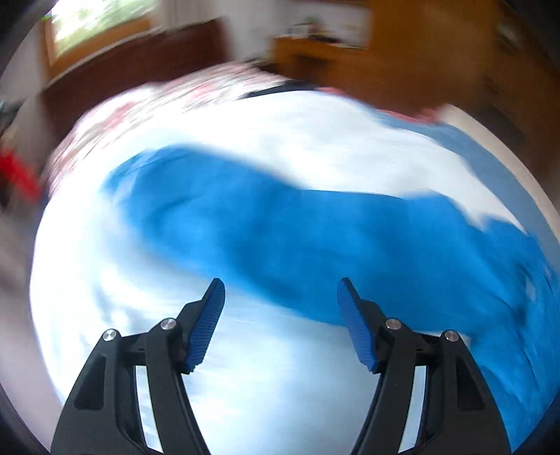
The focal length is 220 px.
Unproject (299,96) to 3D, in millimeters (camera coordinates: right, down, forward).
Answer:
(47, -290, 409)

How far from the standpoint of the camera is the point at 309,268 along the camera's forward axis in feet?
0.557

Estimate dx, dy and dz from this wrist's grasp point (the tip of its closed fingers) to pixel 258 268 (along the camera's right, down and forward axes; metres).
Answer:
(-0.015, -0.005, 0.035)

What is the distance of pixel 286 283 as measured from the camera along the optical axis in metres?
0.162

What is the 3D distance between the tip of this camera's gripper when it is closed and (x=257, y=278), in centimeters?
3.5

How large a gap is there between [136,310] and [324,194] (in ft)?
0.697

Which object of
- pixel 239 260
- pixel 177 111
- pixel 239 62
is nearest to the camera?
pixel 239 260

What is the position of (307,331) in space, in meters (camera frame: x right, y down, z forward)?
(0.023, 0.078, 0.150)

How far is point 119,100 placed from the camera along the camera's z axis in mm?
1064

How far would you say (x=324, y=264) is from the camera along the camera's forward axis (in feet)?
0.568

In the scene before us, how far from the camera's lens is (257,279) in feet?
0.528

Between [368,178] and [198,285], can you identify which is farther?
[368,178]

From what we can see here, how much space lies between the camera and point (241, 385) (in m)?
0.124

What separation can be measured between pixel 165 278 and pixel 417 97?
80.16 inches

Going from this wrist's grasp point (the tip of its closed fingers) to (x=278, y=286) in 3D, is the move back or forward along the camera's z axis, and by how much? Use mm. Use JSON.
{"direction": "forward", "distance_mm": 30}

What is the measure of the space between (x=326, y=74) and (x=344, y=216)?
2.146 m

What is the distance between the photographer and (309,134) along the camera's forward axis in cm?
31.2

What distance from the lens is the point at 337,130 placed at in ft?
1.068

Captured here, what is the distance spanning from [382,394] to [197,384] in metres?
0.139

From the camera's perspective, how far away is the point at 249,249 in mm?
171

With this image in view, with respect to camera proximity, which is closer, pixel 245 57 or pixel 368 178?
pixel 368 178

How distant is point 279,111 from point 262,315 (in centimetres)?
34.7

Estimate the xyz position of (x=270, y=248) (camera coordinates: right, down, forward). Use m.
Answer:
(-0.006, 0.015, 0.176)

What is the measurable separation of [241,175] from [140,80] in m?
1.630

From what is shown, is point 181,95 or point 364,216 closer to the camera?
point 364,216

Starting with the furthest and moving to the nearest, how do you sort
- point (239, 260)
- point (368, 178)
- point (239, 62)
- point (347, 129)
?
point (239, 62)
point (347, 129)
point (368, 178)
point (239, 260)

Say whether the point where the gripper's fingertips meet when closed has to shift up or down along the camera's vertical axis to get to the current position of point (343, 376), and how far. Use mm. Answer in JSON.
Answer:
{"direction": "down", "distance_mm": 73}
